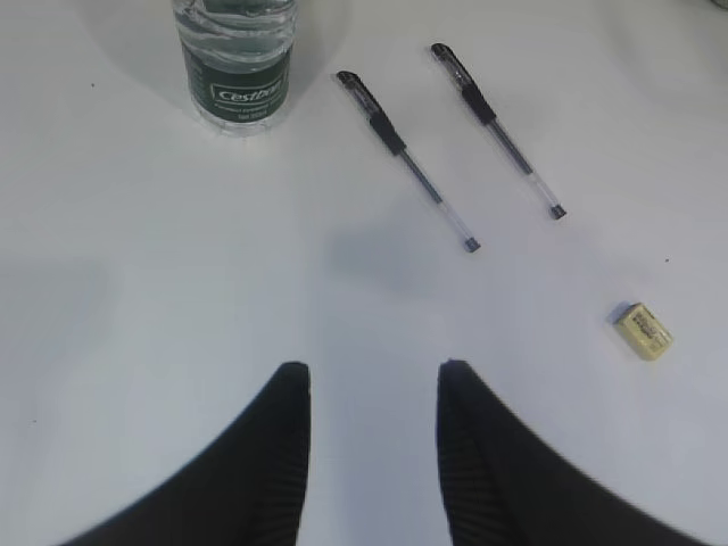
Q: At what distance from the camera does point <225, 516> appear, in centimeters? Number only.
A: 6.6
Q: How far into the scene is point <406, 100>, counting from the camera, in centimeters? Number only.
A: 38.8
Q: How far away from the viewer does point <164, 196> sit, in centimeters? Number only.
A: 34.2
Q: Report the depth value at point <324, 171>. I need it in centimeters. Number only.
A: 36.5
Q: Say the depth of point <584, 333>. I need it in centimeters. Number only.
A: 37.0
Q: Depth estimate for point <661, 204>, please. I need it in centimeters. Number only.
A: 40.5
